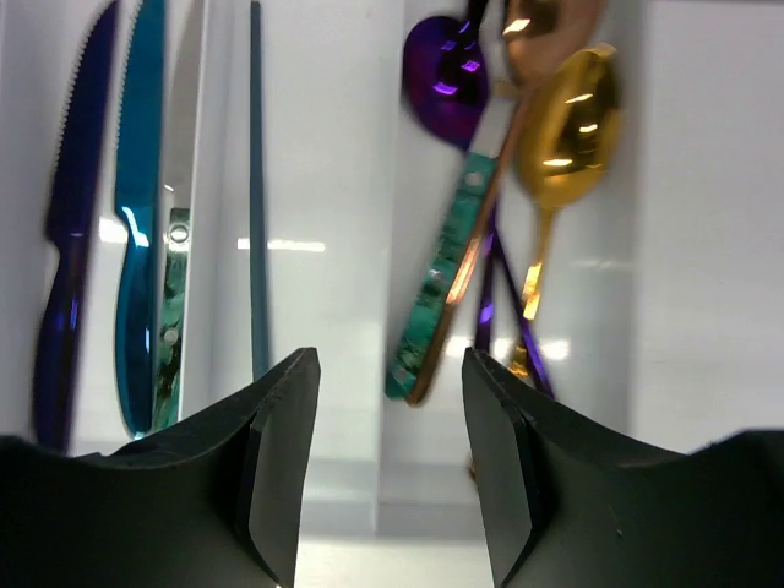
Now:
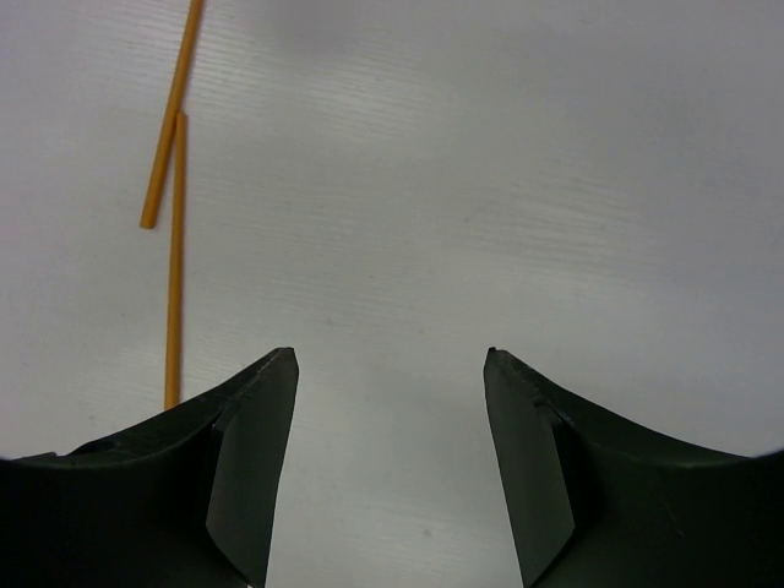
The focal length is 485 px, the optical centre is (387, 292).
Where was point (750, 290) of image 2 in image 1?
out of view
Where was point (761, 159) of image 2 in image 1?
out of view
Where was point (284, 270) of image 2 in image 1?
out of view
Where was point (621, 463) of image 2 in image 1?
on the gripper
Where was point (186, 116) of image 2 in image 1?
out of view
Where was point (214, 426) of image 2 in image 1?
on the gripper
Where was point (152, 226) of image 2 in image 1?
out of view
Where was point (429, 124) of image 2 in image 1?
out of view
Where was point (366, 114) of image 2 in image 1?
out of view
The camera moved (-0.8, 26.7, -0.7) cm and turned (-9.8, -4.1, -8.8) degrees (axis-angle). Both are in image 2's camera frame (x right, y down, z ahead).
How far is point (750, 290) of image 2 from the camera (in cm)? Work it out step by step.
Match in image 1: out of view, so can't triangulate
Depth ≈ 26.5 cm
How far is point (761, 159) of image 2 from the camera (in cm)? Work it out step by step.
Match in image 1: out of view, so can't triangulate
Depth ≈ 25.4 cm
